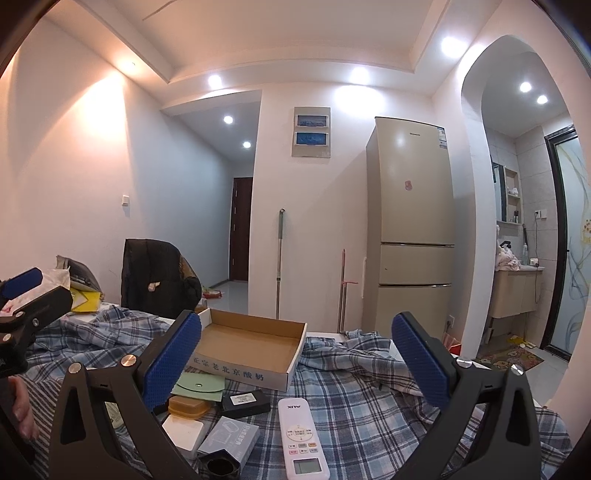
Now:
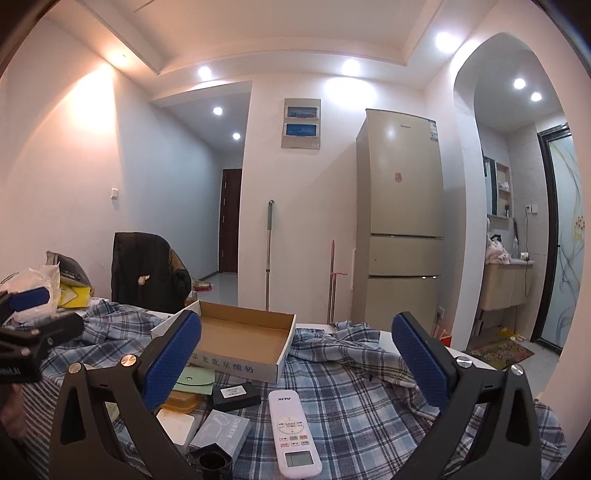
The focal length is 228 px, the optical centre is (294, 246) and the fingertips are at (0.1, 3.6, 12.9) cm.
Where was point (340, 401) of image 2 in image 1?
[349, 409]
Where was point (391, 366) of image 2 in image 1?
[401, 375]
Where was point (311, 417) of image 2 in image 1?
[321, 425]
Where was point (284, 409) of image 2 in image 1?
[294, 417]
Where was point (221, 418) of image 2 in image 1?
[230, 425]
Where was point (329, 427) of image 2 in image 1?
[338, 435]
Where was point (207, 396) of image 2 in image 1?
[217, 402]
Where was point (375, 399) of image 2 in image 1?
[384, 407]
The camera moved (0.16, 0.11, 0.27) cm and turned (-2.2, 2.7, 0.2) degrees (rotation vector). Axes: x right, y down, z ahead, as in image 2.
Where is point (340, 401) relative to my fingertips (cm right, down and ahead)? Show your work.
Match in image 1: (349, 409)
Lens distortion: too large to triangulate
Depth by eye ~ 25.8 cm
Right of the camera ~ 6.4 cm
Down from the camera ~ 21.5 cm
Offset = (right, down, depth) - fingertips = (6.4, 21.5, 25.8) - (0.1, 3.6, 12.9) = (6.3, 17.9, 12.9) cm
Between the fingers? no
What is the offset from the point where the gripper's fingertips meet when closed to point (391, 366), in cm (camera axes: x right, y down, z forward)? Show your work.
Match in image 1: (401, 375)
Lens distortion: too large to triangulate
Depth by eye ~ 28.4 cm
Right of the camera ~ 14.5 cm
Down from the camera ~ 18.0 cm
Offset = (right, down, depth) - fingertips = (14.5, 18.0, 28.4) - (0.1, 3.6, 12.9) = (14.4, 14.4, 15.5) cm
Between the fingers? no
